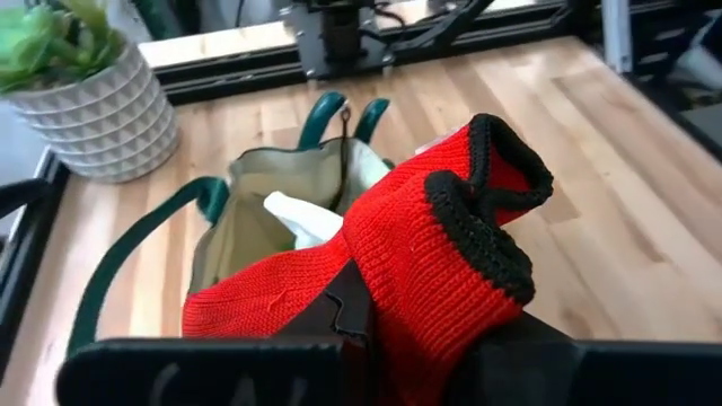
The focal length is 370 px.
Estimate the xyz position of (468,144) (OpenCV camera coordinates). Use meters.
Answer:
(0.026, -0.015, 0.090)

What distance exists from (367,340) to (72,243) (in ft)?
1.435

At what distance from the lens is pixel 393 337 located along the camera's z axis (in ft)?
0.244

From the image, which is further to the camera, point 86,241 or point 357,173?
point 86,241

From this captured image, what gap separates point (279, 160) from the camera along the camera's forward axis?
24.4 centimetres

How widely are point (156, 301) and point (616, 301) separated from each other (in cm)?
41.3

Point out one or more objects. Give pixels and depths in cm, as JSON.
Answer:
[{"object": "red knitted glove", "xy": [429, 259], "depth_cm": 7.0}]

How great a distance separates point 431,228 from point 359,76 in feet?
1.629

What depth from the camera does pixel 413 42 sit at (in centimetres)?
53.4

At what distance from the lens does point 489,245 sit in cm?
6.8

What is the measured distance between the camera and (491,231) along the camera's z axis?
0.237 feet

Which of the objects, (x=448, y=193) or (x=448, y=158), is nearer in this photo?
(x=448, y=193)

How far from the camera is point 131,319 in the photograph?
325 millimetres

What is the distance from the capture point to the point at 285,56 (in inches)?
21.31

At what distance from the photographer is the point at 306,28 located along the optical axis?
0.564 m

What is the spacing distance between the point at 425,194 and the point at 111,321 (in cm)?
36.1

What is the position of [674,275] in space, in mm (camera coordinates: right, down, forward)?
(283, 64, 329)

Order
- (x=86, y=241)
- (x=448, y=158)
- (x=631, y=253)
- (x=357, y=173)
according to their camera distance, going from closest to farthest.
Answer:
(x=448, y=158)
(x=357, y=173)
(x=631, y=253)
(x=86, y=241)
